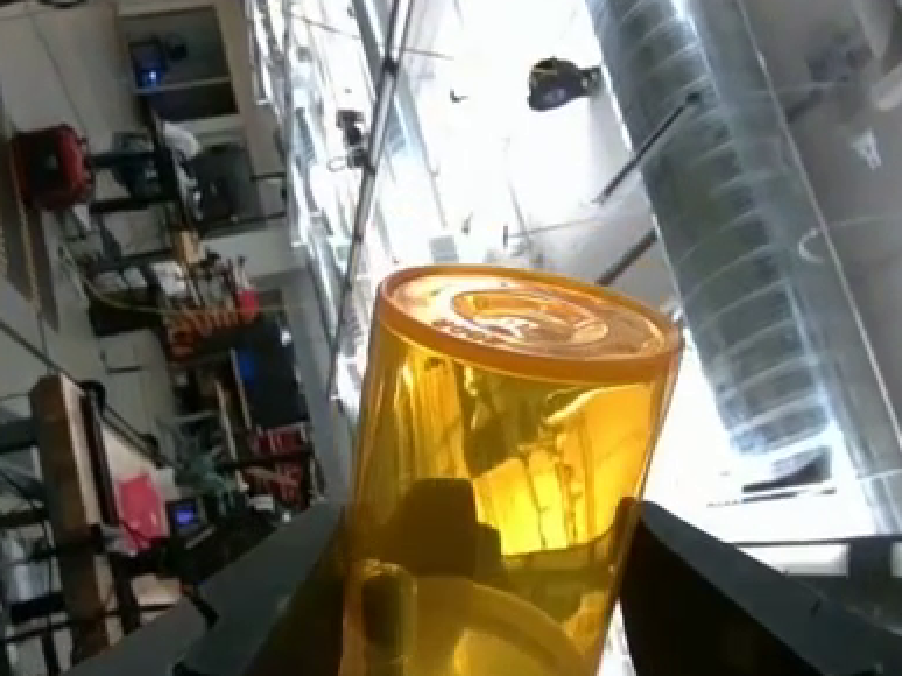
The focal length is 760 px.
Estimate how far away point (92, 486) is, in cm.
155.1
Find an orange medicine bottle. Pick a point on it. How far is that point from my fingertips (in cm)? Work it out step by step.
Where the fingertips would meet: pixel (492, 541), depth ≈ 11.0 cm
Orange medicine bottle: pixel (502, 497), depth ≈ 8.9 cm
Ahead = object depth − fingertip depth = 8.9 − 11.0 = -2.1 cm
Right of the fingertips ≈ -0.1 cm
Down from the fingertips ≈ -0.9 cm
Straight-line distance = √(ahead² + right² + down²) = √((-2.1)² + (-0.1)² + (-0.9)²) = 2.3 cm
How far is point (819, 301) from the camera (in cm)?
211.5
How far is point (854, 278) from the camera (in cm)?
213.8
